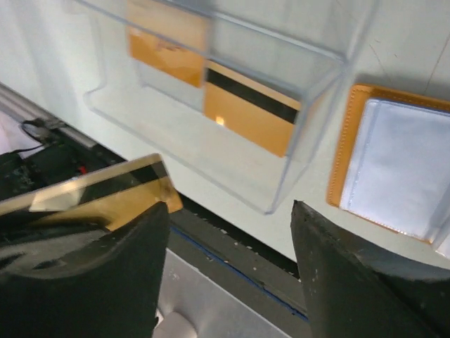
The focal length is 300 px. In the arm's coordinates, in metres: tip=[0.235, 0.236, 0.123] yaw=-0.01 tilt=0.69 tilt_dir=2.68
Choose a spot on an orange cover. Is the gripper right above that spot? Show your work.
Orange cover: at (363, 91)
Where the gripper would land: (318, 126)
Offset right in the image ≈ 0.026 m
Offset up in the image ≈ 0.033 m
Image right, in the arm's axes = (cos(yaw), sin(yaw)) = (cos(-0.01), sin(-0.01)) = (1.000, -0.010)
Image up, in the arm's axes = (-sin(yaw), cos(yaw)) = (0.010, 1.000)
Move = offset right · image right + offset up · image up = 0.026 · (1.000, -0.010) + 0.033 · (0.010, 1.000) = (0.026, 0.033) m
Target = tip + move = (0.235, 0.236) + (0.026, 0.033) = (0.261, 0.269) m
Length of the move = √(0.026² + 0.033²) = 0.042 m
Lined up (within 0.02 m)? 0.042 ≥ 0.02, so no
